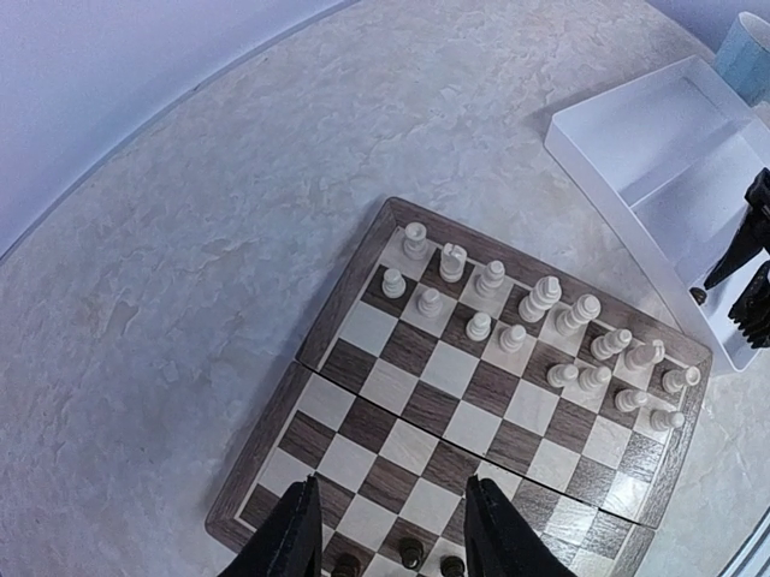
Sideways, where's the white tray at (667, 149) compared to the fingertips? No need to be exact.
28 cm right
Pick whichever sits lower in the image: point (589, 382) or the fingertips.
the fingertips
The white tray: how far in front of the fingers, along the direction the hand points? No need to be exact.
31 cm
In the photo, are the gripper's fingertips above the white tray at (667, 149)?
no
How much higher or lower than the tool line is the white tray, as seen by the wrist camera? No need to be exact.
6 cm up
